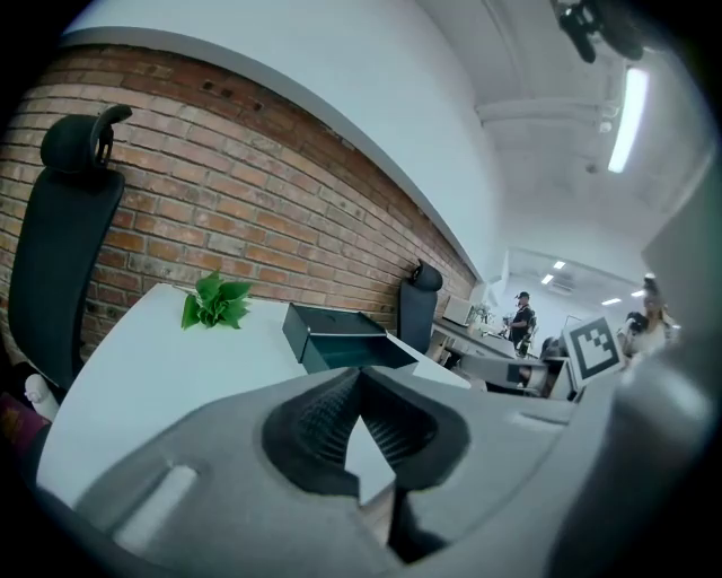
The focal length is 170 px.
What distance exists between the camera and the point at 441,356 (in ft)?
7.545

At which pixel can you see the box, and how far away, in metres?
(336, 335), 0.351 metres

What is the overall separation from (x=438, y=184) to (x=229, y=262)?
3.407 feet

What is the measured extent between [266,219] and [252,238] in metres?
0.078

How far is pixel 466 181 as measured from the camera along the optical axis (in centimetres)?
105.4

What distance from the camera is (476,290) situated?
2.389 metres

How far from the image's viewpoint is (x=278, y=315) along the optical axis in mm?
491

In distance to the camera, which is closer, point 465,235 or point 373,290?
point 373,290

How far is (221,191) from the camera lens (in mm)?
379

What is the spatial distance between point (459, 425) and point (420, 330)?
43.14 inches

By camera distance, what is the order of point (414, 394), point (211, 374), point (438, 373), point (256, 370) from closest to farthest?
point (414, 394), point (211, 374), point (256, 370), point (438, 373)

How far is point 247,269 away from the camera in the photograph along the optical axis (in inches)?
19.61

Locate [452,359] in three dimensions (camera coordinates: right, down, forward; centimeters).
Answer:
(65.9, 52.8, 107.8)

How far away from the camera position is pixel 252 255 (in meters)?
0.497

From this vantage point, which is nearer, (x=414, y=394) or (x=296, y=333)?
(x=414, y=394)

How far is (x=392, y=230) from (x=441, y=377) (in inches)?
28.36

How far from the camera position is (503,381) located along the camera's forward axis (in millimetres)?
137

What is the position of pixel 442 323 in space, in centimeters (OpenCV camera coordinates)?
(74.7, 34.2, 144.7)
